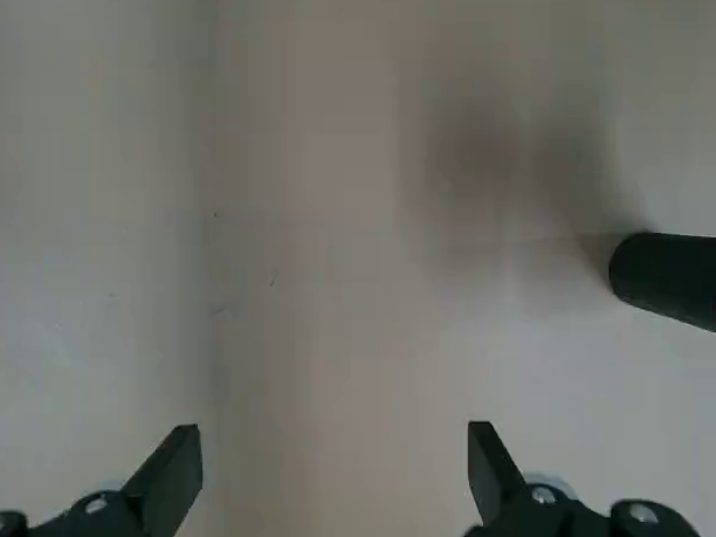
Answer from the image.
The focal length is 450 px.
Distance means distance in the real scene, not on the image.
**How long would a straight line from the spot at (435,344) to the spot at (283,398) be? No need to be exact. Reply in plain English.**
I'd say 8 in.

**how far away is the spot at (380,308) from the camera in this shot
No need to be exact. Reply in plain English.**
Close to 22 in.

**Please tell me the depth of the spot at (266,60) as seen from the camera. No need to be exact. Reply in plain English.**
It's about 20 in away.

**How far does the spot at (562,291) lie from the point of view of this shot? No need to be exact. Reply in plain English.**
It's about 22 in away.

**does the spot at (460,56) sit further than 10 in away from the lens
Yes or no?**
yes

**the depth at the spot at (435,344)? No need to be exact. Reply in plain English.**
Estimated at 22 in.

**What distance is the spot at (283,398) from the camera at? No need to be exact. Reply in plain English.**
Around 22 in.

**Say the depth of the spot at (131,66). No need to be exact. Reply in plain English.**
The depth is 20 in.

